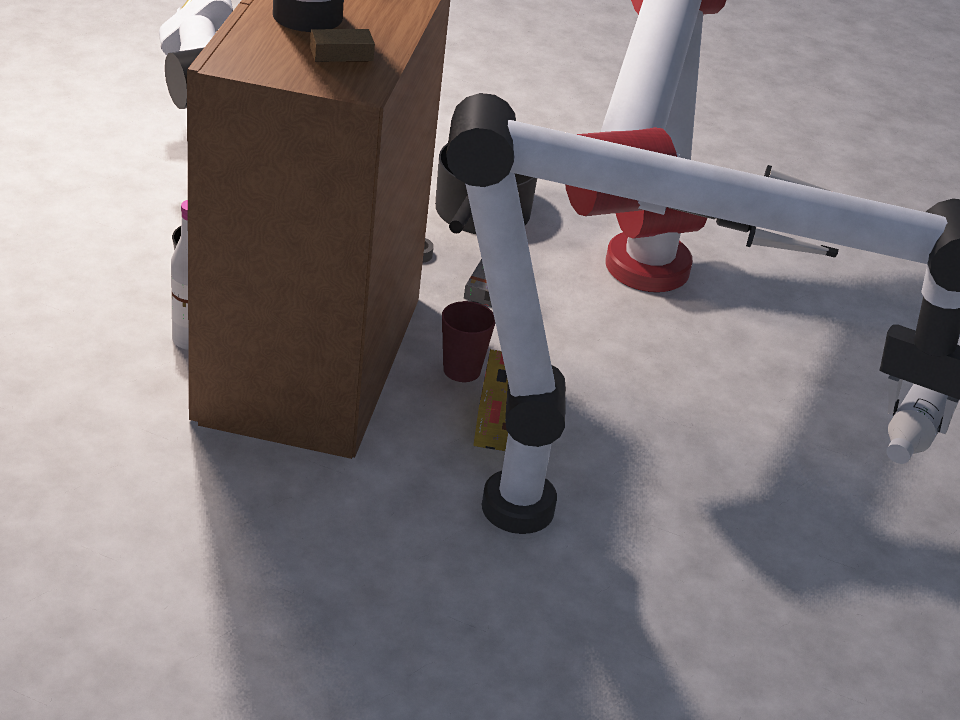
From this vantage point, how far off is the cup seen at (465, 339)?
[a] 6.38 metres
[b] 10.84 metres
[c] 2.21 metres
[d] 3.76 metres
[c] 2.21 metres
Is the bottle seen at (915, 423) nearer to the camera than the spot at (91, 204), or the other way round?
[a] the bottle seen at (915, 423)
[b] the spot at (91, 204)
[a] the bottle seen at (915, 423)
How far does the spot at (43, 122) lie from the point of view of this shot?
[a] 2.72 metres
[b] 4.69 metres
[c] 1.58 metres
[a] 2.72 metres
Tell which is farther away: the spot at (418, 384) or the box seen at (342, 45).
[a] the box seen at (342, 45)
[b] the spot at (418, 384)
[b] the spot at (418, 384)
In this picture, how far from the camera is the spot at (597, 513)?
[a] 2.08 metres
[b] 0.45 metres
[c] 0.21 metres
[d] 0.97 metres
[a] 2.08 metres
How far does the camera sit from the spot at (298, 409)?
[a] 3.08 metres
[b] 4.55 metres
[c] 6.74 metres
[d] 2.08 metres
[d] 2.08 metres
